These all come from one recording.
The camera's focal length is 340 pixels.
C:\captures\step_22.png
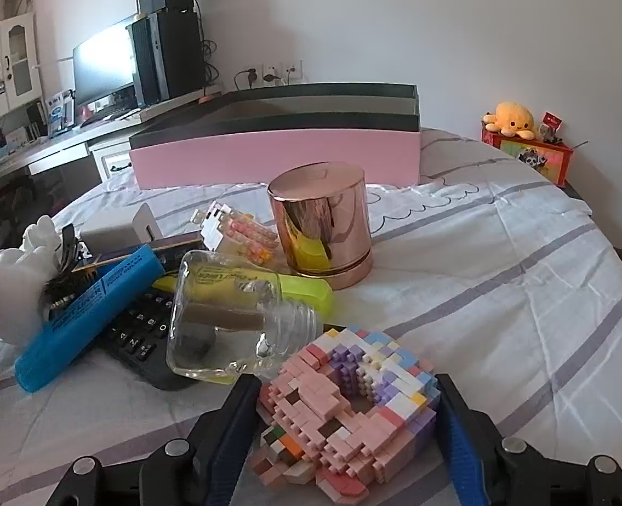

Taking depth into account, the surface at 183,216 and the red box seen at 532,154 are 1.160 m apart.
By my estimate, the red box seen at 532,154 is 0.958 m from the camera.
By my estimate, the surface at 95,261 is 0.159 m from the camera.
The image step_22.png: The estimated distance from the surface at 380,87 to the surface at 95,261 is 0.401 m.
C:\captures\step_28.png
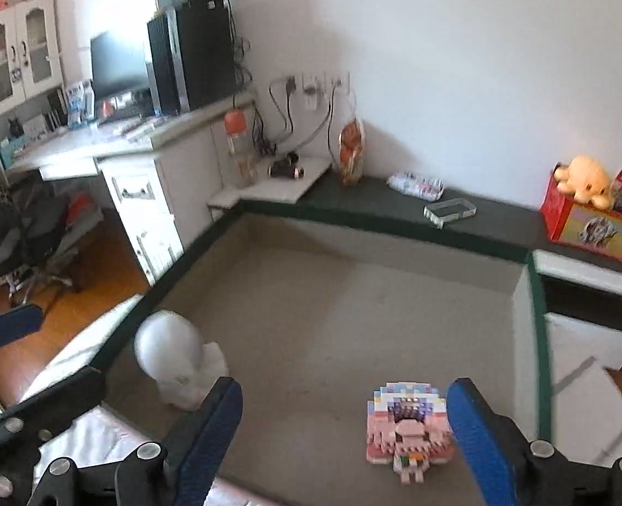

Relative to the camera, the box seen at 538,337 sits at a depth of 0.176 m.
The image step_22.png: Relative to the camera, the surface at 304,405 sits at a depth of 0.089 m.
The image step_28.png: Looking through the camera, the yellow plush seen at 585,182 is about 0.716 m away.
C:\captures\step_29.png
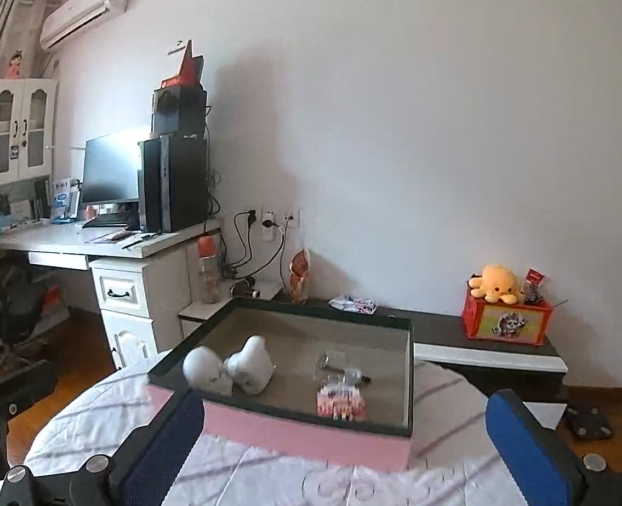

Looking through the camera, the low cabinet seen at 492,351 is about 1.022 m away.
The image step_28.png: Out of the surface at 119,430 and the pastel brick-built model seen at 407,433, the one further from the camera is the surface at 119,430.
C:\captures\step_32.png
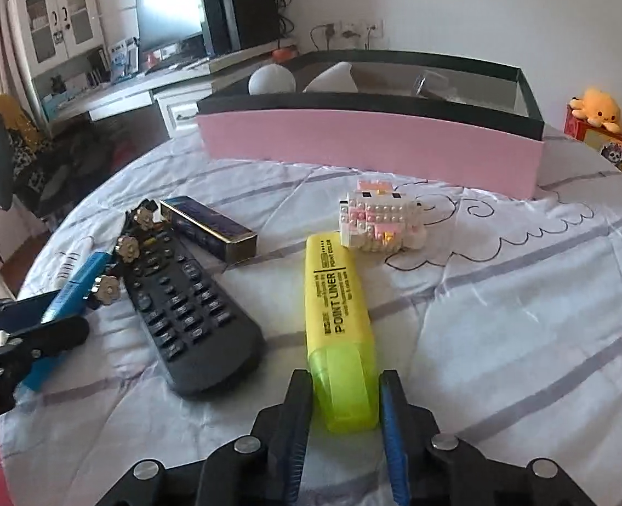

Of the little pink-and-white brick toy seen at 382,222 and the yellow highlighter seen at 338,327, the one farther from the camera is the little pink-and-white brick toy.
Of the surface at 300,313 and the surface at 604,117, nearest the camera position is the surface at 300,313.
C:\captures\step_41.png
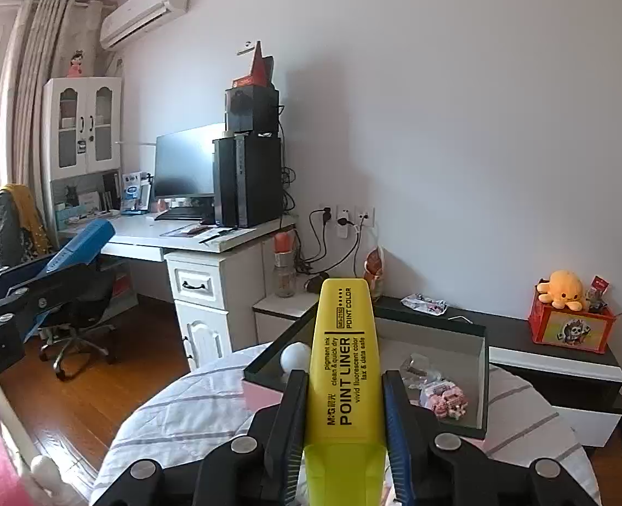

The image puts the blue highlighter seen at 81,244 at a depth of 0.158 m.
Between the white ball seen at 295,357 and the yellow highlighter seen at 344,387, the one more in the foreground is the yellow highlighter.
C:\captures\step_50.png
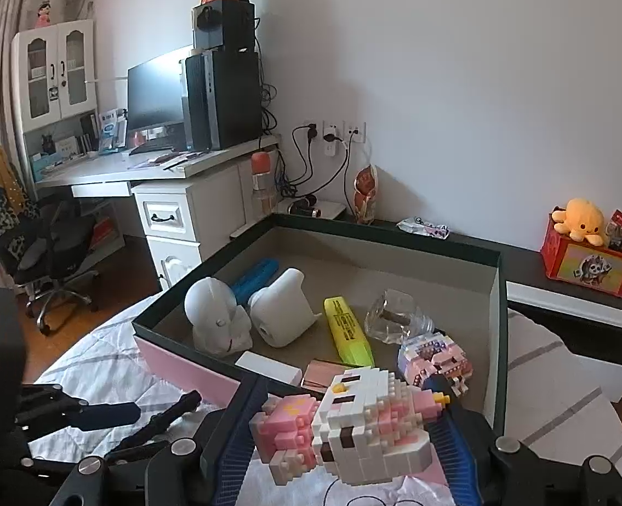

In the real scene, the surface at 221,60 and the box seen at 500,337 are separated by 1.156 m, point to point.
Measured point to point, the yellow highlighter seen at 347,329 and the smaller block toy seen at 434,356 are 0.078 m apart.
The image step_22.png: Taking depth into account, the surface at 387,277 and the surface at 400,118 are 0.134 m apart.
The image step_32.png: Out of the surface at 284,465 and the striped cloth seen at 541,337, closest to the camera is the surface at 284,465.
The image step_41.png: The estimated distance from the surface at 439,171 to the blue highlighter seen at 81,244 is 1.285 m.
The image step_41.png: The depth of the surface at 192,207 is 1.723 m.
